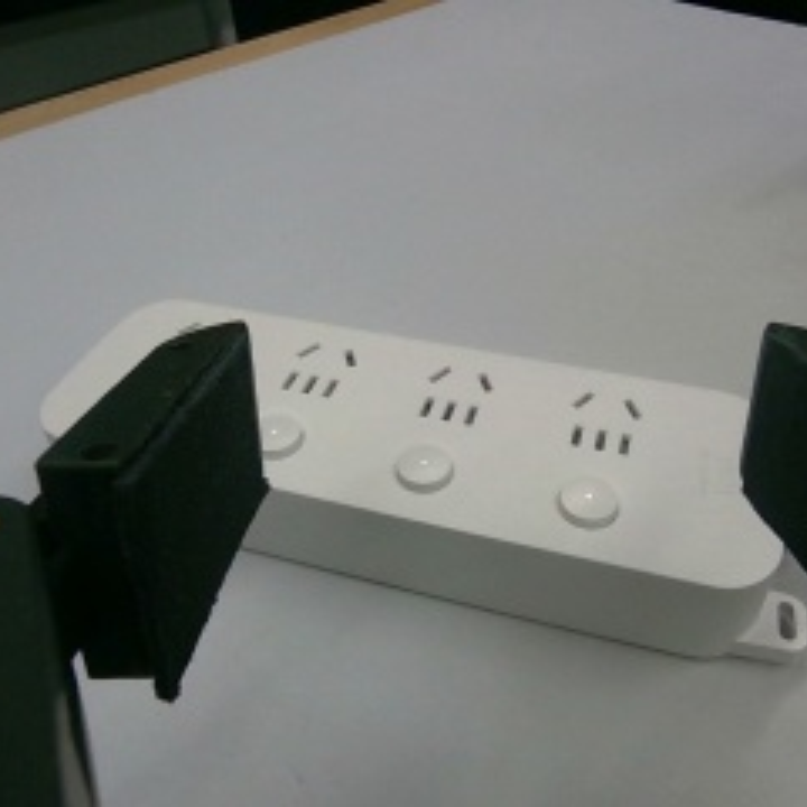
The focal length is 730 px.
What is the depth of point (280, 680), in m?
0.180
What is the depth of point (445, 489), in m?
0.184
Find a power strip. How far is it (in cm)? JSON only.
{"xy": [516, 485], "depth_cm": 18.4}
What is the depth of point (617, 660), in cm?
18.2
